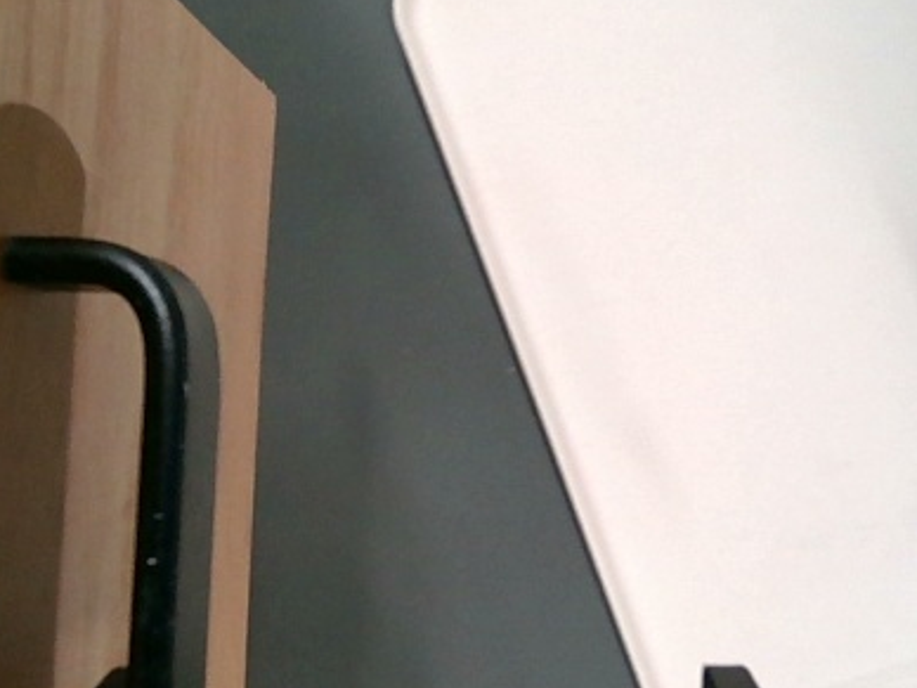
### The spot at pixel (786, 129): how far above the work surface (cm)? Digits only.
0.0

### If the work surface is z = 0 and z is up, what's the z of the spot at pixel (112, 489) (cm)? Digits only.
23.2

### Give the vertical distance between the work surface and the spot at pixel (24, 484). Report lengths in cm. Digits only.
26.2

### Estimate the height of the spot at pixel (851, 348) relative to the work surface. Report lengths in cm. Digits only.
0.0

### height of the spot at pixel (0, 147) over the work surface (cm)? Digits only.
26.8

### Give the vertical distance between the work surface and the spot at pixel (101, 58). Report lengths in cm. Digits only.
22.9

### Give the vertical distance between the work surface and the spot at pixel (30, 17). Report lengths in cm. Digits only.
25.3

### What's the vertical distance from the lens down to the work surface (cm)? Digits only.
39.6

